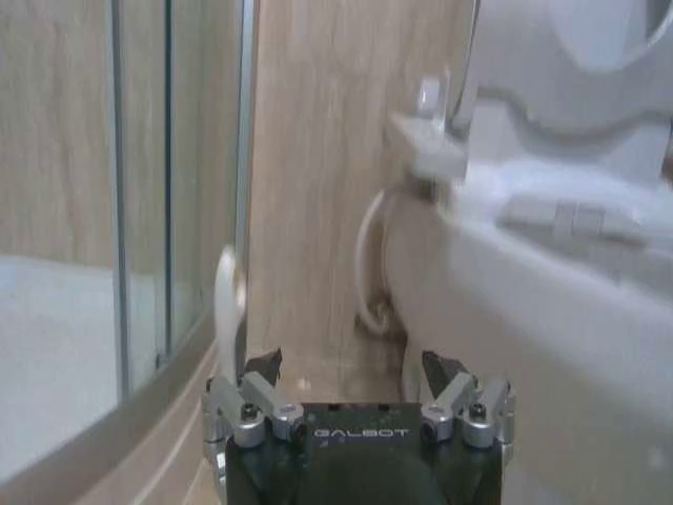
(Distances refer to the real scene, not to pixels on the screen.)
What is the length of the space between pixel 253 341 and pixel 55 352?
0.441m

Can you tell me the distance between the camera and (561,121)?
1.817 feet

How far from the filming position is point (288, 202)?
91.6cm

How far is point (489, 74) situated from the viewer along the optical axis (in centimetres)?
53.3

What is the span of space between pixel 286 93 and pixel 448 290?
0.595 m

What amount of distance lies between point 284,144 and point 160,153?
1.393 feet

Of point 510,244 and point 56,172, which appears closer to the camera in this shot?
point 510,244

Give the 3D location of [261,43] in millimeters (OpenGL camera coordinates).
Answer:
(-196, 398, -859)

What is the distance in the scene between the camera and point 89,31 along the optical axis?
83.6 cm

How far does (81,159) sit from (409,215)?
85.2 centimetres

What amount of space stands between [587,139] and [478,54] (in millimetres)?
221

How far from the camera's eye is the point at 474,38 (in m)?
0.520

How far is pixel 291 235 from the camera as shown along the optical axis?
93.0 centimetres

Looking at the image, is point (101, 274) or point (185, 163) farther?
point (101, 274)

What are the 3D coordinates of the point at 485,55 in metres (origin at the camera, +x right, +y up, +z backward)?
(0.224, 0.230, -0.524)

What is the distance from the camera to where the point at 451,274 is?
475mm

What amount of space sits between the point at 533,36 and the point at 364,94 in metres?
0.435

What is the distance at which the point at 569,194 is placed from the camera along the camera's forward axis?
554 mm

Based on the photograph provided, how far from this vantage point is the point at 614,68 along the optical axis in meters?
0.543

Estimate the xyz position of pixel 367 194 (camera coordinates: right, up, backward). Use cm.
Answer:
(7.4, 12.2, -91.3)

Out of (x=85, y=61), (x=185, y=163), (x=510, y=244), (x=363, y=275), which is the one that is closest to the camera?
(x=510, y=244)

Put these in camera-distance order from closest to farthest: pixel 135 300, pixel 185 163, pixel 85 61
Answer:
pixel 135 300 < pixel 185 163 < pixel 85 61

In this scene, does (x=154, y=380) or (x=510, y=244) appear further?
(x=154, y=380)
